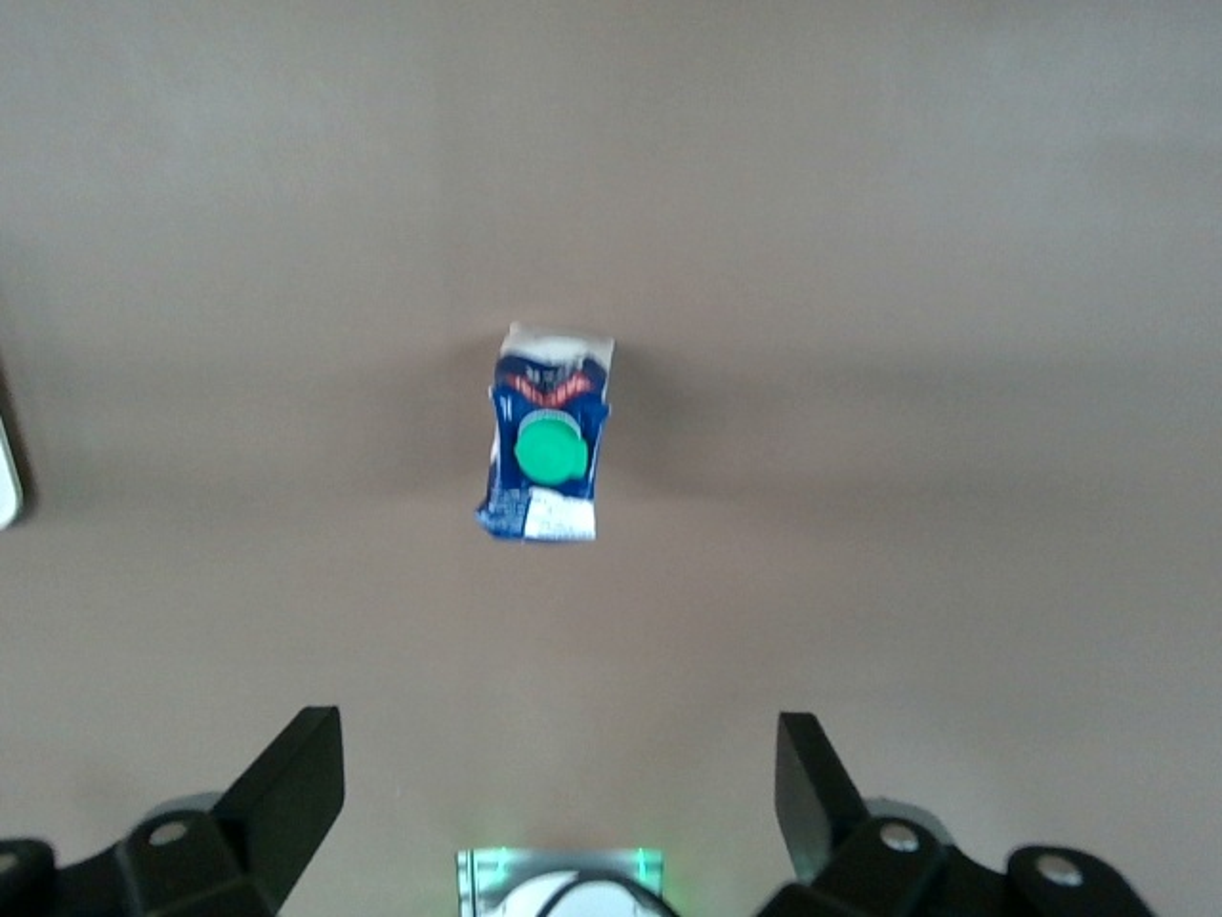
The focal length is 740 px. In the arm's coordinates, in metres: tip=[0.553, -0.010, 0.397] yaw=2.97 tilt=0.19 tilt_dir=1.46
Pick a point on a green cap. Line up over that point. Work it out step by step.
Green cap: pixel (554, 453)
Going straight down, the gripper lands at: (583, 457)
Gap right in the image ≈ -0.013 m
Gap up in the image ≈ 0.002 m
Image right, in the arm's axes = (cos(yaw), sin(yaw)) = (cos(2.97), sin(2.97)) = (-0.985, 0.171)
Image up, in the arm's axes = (-sin(yaw), cos(yaw)) = (-0.171, -0.985)
Move = gap right × image right + gap up × image up = -0.013 × (-0.985, 0.171) + 0.002 × (-0.171, -0.985) = (0.012, -0.004) m
Goal = tip + move = (0.553, -0.010) + (0.012, -0.004) = (0.565, -0.014) m
Distance to move = √(0.012² + (-0.004)²) = 0.013 m
Lined up to begin with (within 0.02 m)? 0.013 < 0.02, so yes
